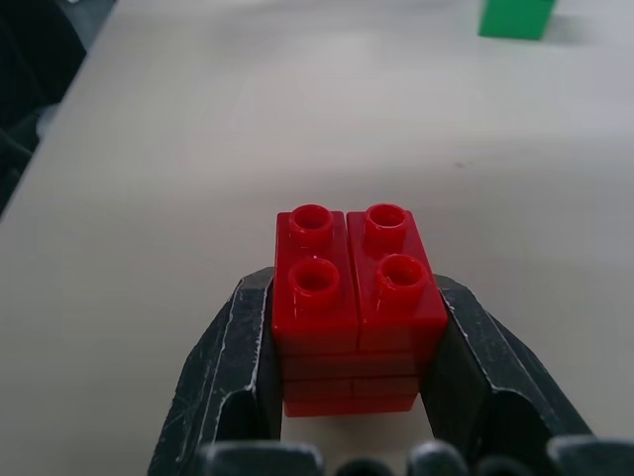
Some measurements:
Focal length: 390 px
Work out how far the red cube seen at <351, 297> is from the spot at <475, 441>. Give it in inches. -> 1.2 inches
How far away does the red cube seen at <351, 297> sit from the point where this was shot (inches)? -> 2.8 inches
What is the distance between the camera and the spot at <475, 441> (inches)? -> 2.5 inches
